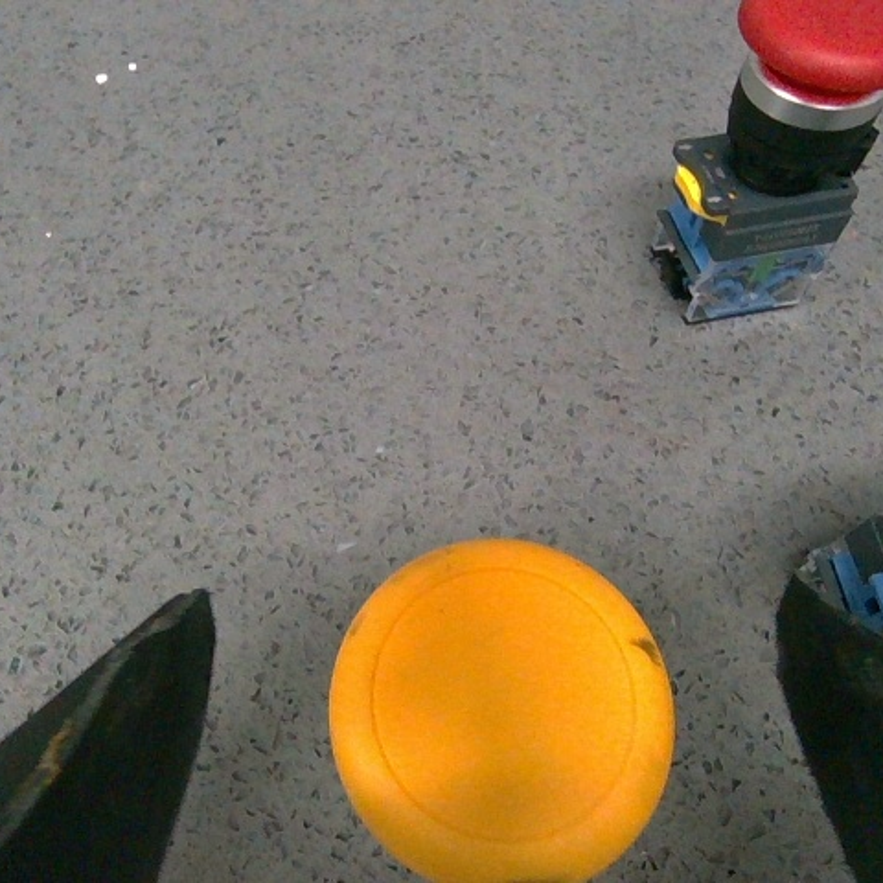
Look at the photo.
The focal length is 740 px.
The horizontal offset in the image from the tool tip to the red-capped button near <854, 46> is 72 mm to the right.
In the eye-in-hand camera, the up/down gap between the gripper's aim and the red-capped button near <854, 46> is 67 mm up.
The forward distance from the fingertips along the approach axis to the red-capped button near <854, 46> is 76 mm.
